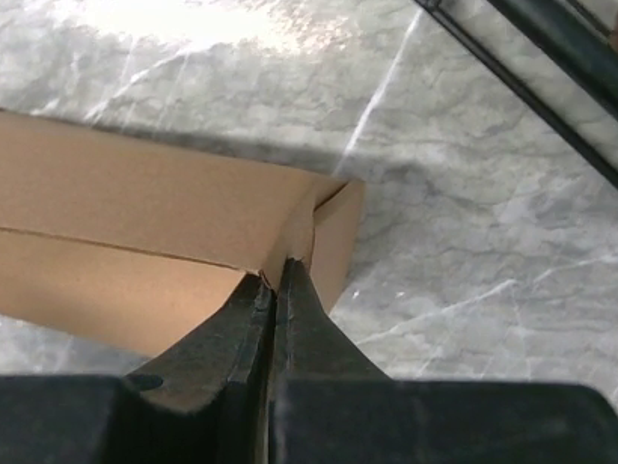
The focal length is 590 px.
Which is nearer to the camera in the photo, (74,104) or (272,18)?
(272,18)

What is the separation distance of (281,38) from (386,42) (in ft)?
0.141

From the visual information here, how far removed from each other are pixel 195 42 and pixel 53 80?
73mm

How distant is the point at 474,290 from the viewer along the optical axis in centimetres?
24.5

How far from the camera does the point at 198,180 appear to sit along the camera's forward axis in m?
0.158

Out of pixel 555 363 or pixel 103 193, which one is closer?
pixel 103 193

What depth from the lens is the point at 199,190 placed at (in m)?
0.154

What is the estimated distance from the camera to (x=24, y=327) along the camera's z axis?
305mm

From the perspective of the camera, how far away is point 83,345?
29.9 cm

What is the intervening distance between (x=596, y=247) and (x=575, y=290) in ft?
0.061

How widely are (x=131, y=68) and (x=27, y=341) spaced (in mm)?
154

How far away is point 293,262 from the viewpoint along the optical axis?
143mm

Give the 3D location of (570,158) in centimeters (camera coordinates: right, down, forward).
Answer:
(9.9, -2.8, 22.3)

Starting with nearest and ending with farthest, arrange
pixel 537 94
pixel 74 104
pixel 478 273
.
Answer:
pixel 537 94
pixel 478 273
pixel 74 104

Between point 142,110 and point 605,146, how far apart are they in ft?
0.622

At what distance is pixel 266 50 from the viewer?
24.1cm

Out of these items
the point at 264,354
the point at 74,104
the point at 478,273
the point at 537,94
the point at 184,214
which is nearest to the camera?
the point at 264,354

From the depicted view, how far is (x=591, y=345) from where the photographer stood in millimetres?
239

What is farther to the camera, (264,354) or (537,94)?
(537,94)

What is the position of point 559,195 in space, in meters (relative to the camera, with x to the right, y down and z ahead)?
(0.096, -0.014, 0.228)

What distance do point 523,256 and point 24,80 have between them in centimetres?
23.5

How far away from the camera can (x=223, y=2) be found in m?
0.240

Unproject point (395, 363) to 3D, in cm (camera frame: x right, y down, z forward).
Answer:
(3.7, 5.7, 26.1)
